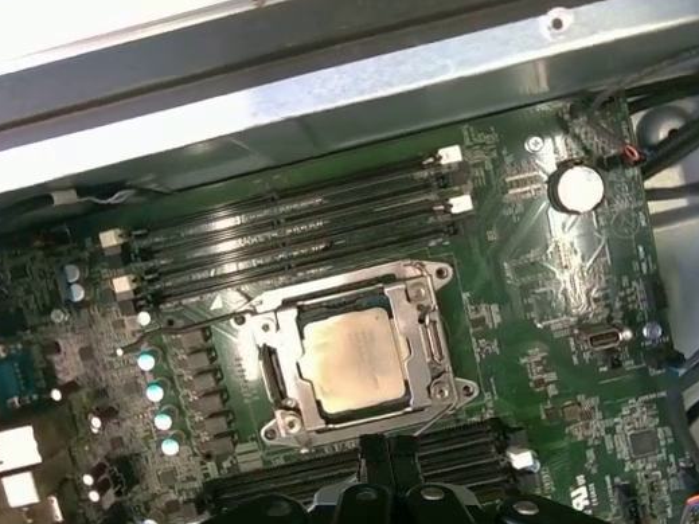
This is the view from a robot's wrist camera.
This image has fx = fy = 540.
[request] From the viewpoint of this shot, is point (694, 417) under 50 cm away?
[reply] yes
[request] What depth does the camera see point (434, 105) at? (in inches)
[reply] approx. 7.4 in
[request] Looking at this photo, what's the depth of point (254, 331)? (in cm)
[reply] approx. 24.1 cm
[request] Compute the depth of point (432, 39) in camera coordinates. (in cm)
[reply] approx. 8.7 cm
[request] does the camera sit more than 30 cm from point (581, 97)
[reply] no
